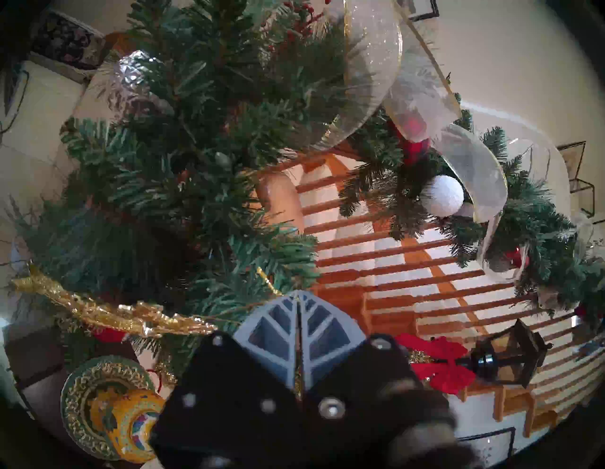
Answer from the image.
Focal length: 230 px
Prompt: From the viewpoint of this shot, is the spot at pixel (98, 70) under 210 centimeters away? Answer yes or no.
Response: yes

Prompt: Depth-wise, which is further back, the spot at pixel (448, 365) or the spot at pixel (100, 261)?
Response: spot at pixel (448, 365)

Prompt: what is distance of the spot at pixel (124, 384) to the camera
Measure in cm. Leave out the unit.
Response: 44.2

